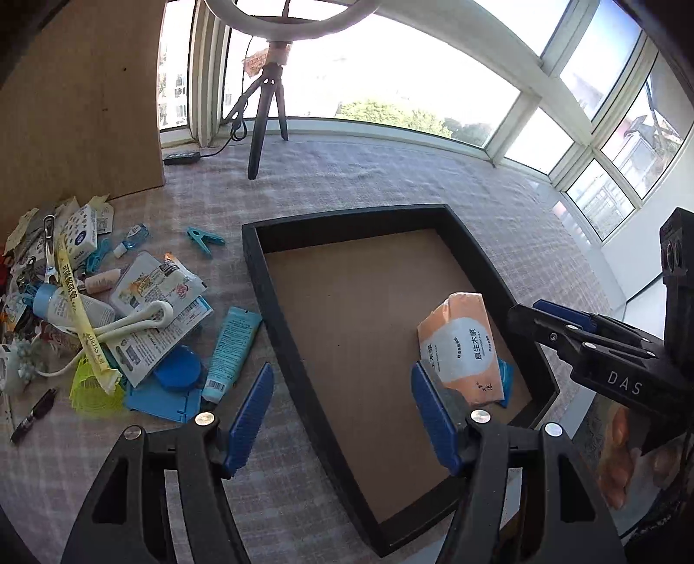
Tell me the distance between the teal tube at pixel x=230, y=352 and the teal clothes peg at pixel x=204, y=241. Use a full sentence. Answer: The actual distance between the teal tube at pixel x=230, y=352 and the teal clothes peg at pixel x=204, y=241 is close to 152mm.
Distance of the teal clothes peg at pixel x=204, y=241 from the lens? Use a full sentence. Answer: The teal clothes peg at pixel x=204, y=241 is at a depth of 296mm.
Let me know the depth of pixel x=531, y=419. Use a full sentence. Answer: The image puts pixel x=531, y=419 at a depth of 248mm.
Which of pixel x=314, y=340 or the black tray at pixel x=273, y=305 is the shorter distance from the camera? Use a full sentence. Answer: From the camera's viewpoint, the closer of pixel x=314, y=340 and the black tray at pixel x=273, y=305 is the black tray at pixel x=273, y=305.
what is distance of the orange tissue pack at pixel x=464, y=343 to the camera
Use a full sentence. Answer: The orange tissue pack at pixel x=464, y=343 lies at roughly 226mm from the camera.
Tell me the distance from the viewpoint to pixel x=231, y=180. Use a full sentence. Answer: The estimated depth of pixel x=231, y=180 from the camera is 371mm.
Tell me which of pixel x=324, y=246 and the teal tube at pixel x=230, y=352 is more distant from the lens. Use a full sentence. Answer: Of the two, pixel x=324, y=246 and the teal tube at pixel x=230, y=352, the farther is pixel x=324, y=246.
